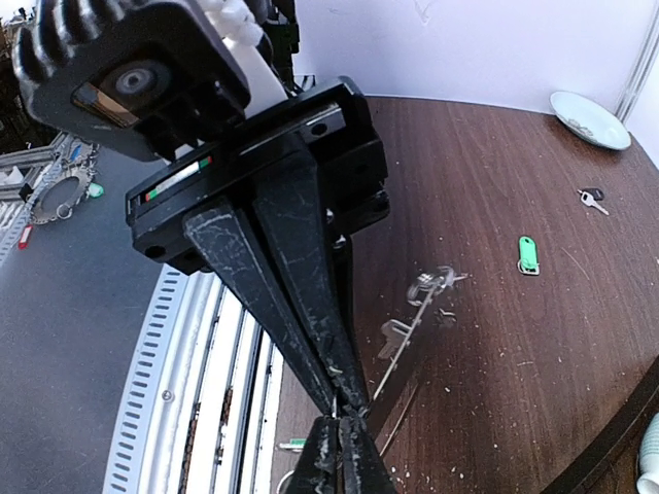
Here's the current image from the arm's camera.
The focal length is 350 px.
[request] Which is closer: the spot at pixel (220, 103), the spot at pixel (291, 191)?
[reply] the spot at pixel (220, 103)
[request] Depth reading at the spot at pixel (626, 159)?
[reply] roughly 507 mm
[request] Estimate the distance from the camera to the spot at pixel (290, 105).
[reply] roughly 117 mm
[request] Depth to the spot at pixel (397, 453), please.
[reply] roughly 261 mm
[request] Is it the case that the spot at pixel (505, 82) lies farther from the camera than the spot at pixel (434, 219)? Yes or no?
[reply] yes
